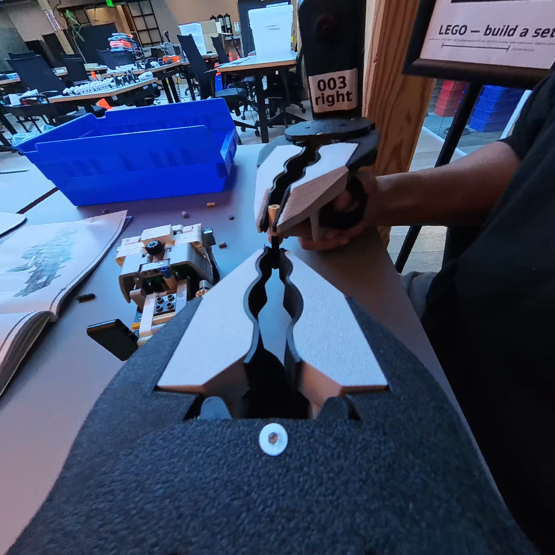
Work out how far point 490,204 is from the camera's viewpoint.
11.1 inches

What is the depth value of point 535,60?
13.4 inches

So how much further back is point 182,51 than point 531,490, then?
149.5 inches

please estimate depth for point 121,76
104.7 inches

Tell me whether point 297,401 is closer to the camera than point 207,313.
no

Point 535,60 to point 207,313, how far?
22.9 inches

Point 121,76 is how far from point 182,51?
79.1 inches

